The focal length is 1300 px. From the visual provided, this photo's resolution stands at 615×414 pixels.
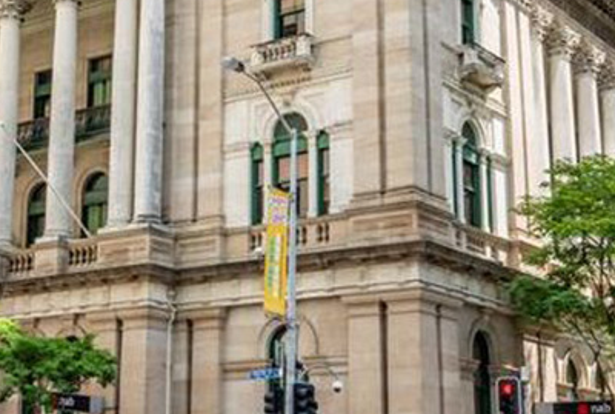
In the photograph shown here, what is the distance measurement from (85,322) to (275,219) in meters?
10.5

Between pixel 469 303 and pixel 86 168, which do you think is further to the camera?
pixel 86 168

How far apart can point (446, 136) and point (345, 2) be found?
486 cm

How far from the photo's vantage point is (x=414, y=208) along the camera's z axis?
3497 cm

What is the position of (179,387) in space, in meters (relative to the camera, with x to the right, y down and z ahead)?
(-3.76, 5.27, 38.24)

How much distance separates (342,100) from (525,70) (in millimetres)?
8681

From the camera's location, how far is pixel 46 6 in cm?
4546

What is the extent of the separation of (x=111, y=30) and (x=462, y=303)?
16574 mm

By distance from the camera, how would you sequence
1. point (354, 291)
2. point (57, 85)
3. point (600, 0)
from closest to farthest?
point (354, 291), point (57, 85), point (600, 0)

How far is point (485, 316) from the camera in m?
37.9

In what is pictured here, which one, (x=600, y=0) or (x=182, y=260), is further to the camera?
(x=600, y=0)

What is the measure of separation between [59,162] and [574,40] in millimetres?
19317

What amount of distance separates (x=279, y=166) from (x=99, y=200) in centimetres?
852

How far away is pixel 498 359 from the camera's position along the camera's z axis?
3825 centimetres

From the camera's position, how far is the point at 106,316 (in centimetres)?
3830

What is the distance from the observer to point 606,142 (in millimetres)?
49970

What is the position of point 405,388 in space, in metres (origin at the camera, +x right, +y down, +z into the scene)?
(2.49, 4.66, 34.01)

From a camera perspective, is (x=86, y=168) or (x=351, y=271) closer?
(x=351, y=271)

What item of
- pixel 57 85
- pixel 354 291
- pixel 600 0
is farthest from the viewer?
pixel 600 0

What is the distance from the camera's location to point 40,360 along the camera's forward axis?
3567 cm

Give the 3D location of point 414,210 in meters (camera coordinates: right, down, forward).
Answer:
(2.82, 0.08, 34.97)

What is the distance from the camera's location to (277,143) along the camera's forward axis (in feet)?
127

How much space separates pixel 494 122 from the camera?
4120cm
